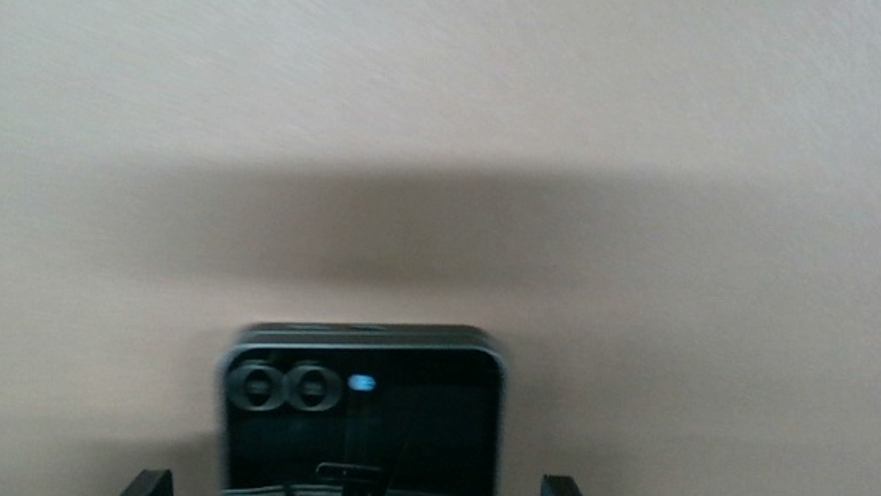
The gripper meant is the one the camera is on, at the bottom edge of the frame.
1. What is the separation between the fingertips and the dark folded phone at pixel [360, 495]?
0.9 cm
